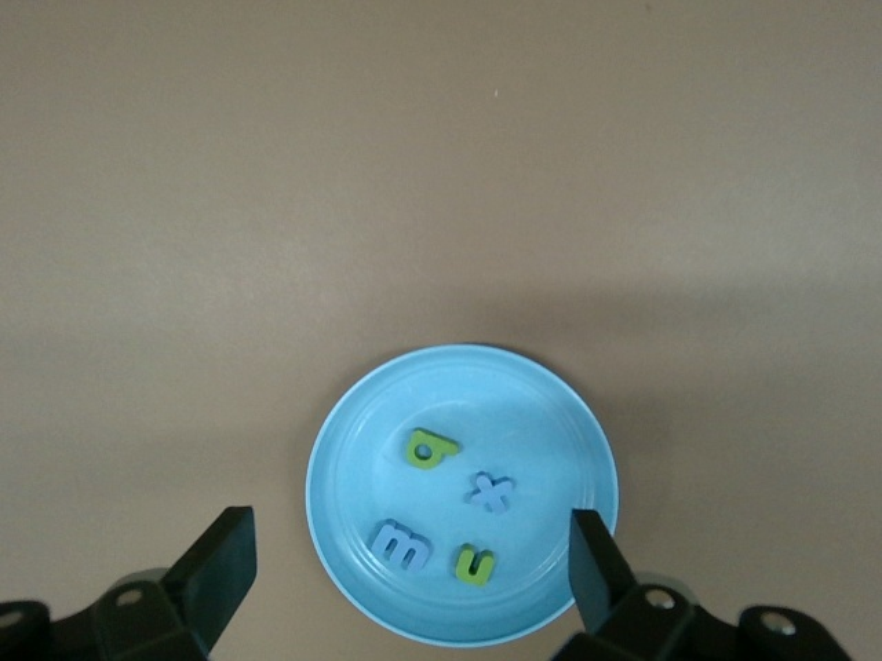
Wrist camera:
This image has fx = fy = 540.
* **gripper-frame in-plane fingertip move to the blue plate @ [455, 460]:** right by 1.7 cm; down by 3.9 cm
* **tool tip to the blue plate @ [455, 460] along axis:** 19.4 cm
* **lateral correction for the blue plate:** right
